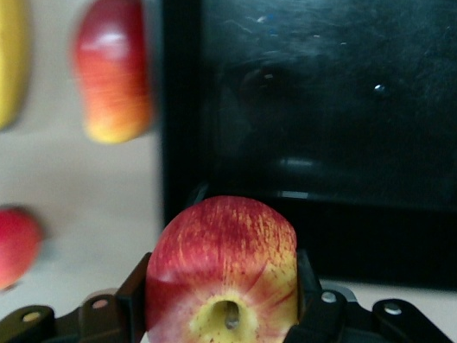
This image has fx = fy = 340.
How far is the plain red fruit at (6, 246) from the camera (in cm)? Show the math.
Real size ≈ 7.8 cm
Edges: (6, 206), (6, 289)
Apparent size = 289 − 206 = 83 px
Distance = focal length × real size ÷ apparent size = 340 × 7.8 ÷ 83 = 32.0 cm
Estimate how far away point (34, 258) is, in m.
0.34
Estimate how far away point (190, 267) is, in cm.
13.0
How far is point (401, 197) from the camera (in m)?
0.32
